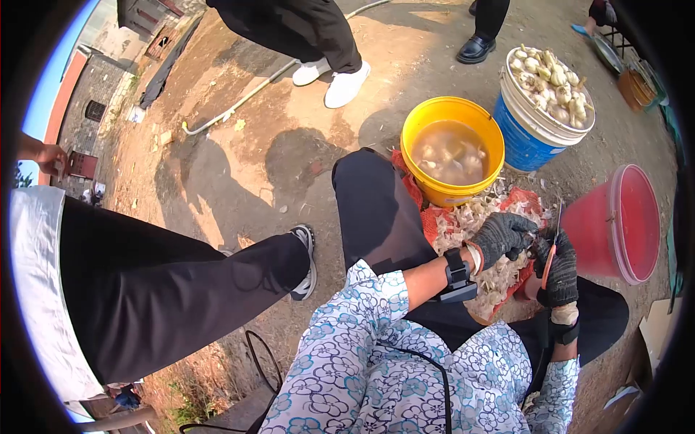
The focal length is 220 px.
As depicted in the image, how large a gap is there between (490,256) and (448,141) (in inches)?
16.94

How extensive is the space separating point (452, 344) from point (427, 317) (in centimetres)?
6.6

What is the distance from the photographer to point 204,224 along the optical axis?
1147 millimetres

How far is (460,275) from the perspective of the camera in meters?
0.288

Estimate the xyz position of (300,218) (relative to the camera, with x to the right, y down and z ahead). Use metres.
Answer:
(-0.201, -0.013, 0.863)

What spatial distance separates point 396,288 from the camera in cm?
28.9

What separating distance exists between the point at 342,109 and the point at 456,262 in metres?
0.841

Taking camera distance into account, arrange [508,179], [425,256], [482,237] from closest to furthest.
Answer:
[482,237] < [425,256] < [508,179]

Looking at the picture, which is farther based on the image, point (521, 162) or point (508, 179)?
point (508, 179)

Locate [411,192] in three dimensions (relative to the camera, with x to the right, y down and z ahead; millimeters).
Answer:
(187, -92, 681)

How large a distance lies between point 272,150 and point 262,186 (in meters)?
0.187

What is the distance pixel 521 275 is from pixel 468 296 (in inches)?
16.57

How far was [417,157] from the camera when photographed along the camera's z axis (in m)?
0.619

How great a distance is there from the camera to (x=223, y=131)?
1.197 metres

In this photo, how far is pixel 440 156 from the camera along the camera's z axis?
1.922ft

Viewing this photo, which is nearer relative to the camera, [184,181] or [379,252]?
[379,252]

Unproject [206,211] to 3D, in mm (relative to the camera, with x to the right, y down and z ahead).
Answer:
(-881, -58, 1143)

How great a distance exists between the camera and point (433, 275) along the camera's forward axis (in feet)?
0.956

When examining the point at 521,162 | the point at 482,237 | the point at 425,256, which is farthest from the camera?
the point at 521,162

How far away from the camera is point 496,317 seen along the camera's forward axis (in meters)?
0.578

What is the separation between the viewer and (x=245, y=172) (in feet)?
3.468

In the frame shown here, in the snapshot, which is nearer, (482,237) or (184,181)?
(482,237)

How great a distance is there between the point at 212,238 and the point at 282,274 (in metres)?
0.789
